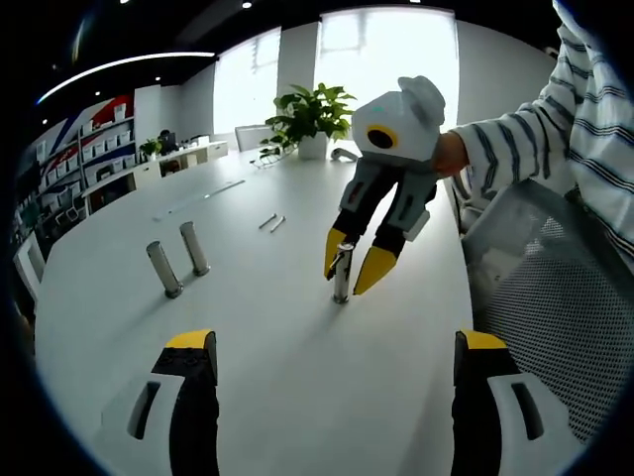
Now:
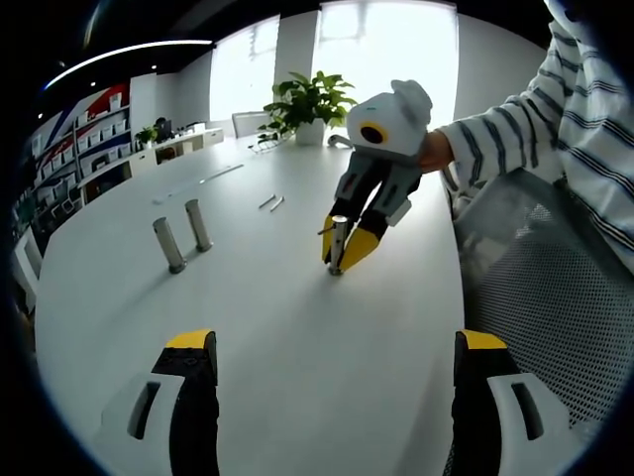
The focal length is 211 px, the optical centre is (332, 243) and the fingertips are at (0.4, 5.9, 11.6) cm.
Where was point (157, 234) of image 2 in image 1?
[151, 258]
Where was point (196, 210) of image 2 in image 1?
[191, 233]
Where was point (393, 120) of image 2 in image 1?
[403, 121]
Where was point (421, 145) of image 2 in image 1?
[435, 148]
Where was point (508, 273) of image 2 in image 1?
[519, 291]
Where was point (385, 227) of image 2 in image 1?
[403, 243]
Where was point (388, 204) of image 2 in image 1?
[405, 218]
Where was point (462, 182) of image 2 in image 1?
[474, 191]
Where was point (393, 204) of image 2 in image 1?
[410, 217]
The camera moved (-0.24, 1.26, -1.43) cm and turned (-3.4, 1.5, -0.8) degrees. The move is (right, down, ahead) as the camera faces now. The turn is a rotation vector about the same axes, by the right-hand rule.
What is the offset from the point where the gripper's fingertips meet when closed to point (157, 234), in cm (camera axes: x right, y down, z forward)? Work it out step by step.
Match in image 1: (151, 258)
Lens distortion: too large to triangulate
Estimated depth ≈ 16.7 cm
Right of the camera ≈ -18.5 cm
Down from the camera ≈ -0.9 cm
From the fingertips = (right, down, depth) − fingertips = (-18.5, -0.9, 16.7) − (0.4, 5.9, 11.6) = (-18.9, -6.8, 5.1) cm
Would the fingertips close on that exact spot? no
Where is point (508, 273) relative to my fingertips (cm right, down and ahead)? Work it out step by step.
Match in image 1: (519, 291)
Lens distortion: too large to triangulate
Estimated depth ≈ 18.8 cm
Right of the camera ≈ 21.5 cm
Down from the camera ≈ 3.7 cm
From the fingertips = (right, down, depth) − fingertips = (21.5, 3.7, 18.8) − (0.4, 5.9, 11.6) = (21.1, -2.2, 7.2) cm
Would the fingertips close on that exact spot? no
